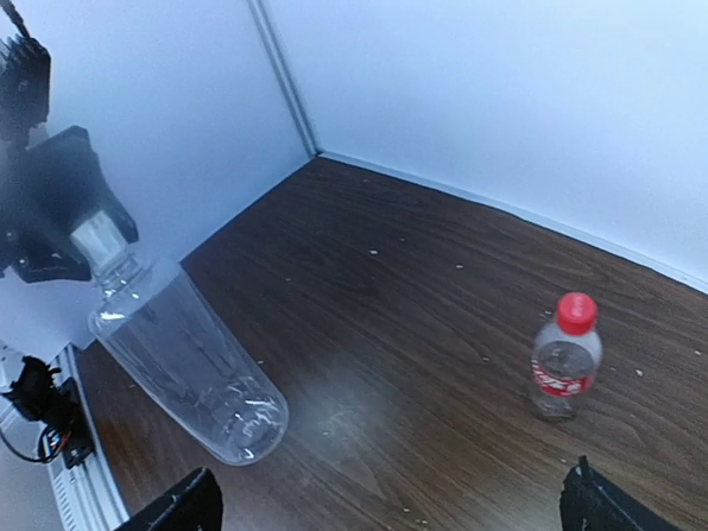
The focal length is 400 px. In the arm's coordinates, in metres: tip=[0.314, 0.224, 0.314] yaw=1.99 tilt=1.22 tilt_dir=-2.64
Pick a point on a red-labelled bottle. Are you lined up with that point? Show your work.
Red-labelled bottle: pixel (566, 356)
Going straight down, the gripper lands: below the image
Gap right in the image ≈ 0.105 m
Gap up in the image ≈ 0.148 m
Image right, in the arm's axes = (cos(yaw), sin(yaw)) = (cos(1.99), sin(1.99)) = (-0.407, 0.913)
Image up, in the arm's axes = (-sin(yaw), cos(yaw)) = (-0.913, -0.407)
Move = gap right × image right + gap up × image up = 0.105 × (-0.407, 0.913) + 0.148 × (-0.913, -0.407) = (-0.178, 0.036) m
New position = tip + move = (0.314, 0.224) + (-0.178, 0.036) = (0.136, 0.260) m
Length of the move = √((-0.178)² + 0.036²) = 0.182 m
Lined up (within 0.02 m)? 0.182 ≥ 0.02, so no
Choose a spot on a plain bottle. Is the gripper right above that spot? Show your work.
Plain bottle: pixel (184, 356)
Going straight down, the gripper lands: below the image
Gap right in the image ≈ -0.130 m
Gap up in the image ≈ 0.091 m
Image right, in the arm's axes = (cos(yaw), sin(yaw)) = (cos(1.99), sin(1.99)) = (-0.407, 0.913)
Image up, in the arm's axes = (-sin(yaw), cos(yaw)) = (-0.913, -0.407)
Move = gap right × image right + gap up × image up = -0.130 × (-0.407, 0.913) + 0.091 × (-0.913, -0.407) = (-0.030, -0.156) m
New position = tip + move = (0.314, 0.224) + (-0.030, -0.156) = (0.284, 0.068) m
Length of the move = √((-0.030)² + (-0.156)²) = 0.159 m
Lined up (within 0.02 m)? 0.159 ≥ 0.02, so no
